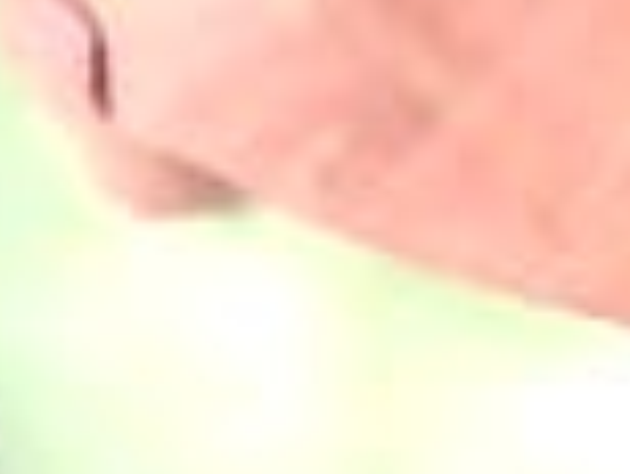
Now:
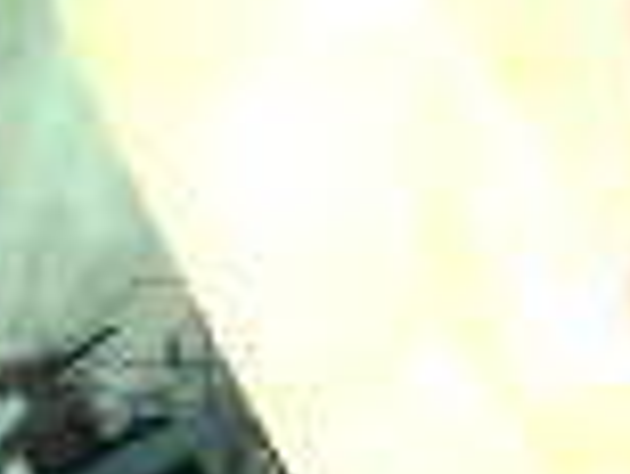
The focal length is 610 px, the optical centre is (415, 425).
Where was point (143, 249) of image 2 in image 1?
hidden
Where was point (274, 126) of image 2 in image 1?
out of view
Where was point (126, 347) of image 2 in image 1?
hidden
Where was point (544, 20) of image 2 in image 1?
out of view
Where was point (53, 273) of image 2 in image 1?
hidden
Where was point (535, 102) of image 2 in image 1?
out of view
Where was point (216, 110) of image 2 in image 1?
out of view
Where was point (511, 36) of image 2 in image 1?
out of view
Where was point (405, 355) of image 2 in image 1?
out of view
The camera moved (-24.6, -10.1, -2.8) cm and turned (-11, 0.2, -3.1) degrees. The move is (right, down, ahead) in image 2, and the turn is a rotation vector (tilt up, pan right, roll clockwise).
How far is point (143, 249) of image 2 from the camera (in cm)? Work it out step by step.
Same point in image 1: hidden, so can't triangulate
Estimated depth ~ 170.1 cm
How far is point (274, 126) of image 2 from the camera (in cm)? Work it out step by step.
Same point in image 1: out of view, so can't triangulate
Estimated depth ~ 28.9 cm
